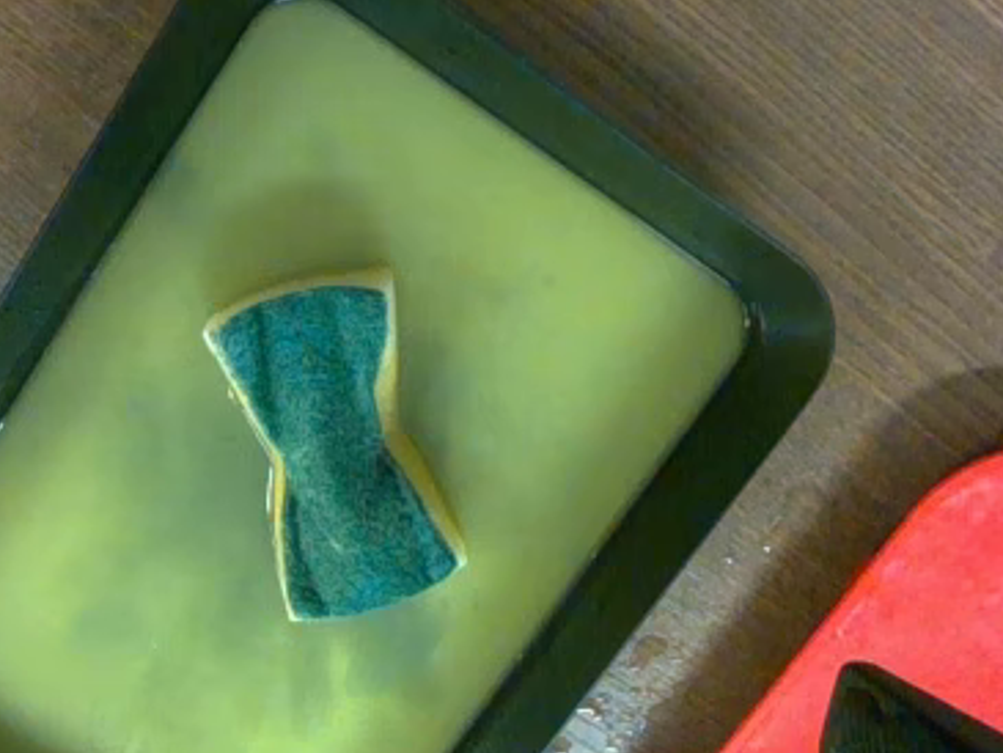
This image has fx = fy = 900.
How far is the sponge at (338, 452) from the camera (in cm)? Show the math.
True size ≈ 9.2 cm
Endpoints: (290, 283), (382, 606)
Size in pixels = √((382 − 290)² + (606 − 283)²) = 336 px
Depth = focal length × true size / size in pixels = 900 × 9.2 / 336 = 24.6 cm
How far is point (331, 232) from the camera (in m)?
0.260
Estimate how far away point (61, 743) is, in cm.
28.1
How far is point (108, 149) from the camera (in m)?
0.225
